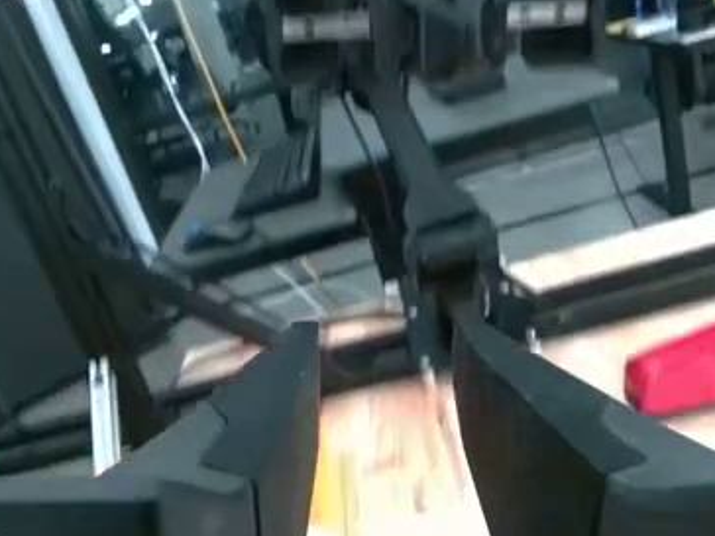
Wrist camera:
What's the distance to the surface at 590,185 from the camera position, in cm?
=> 316.1 cm
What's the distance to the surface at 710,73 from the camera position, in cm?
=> 337.9 cm
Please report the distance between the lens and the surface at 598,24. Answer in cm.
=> 36.1 cm
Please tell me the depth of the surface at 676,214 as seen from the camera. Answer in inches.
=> 105.0 in
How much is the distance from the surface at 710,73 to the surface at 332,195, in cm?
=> 313.6 cm
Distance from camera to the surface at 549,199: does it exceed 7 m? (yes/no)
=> No
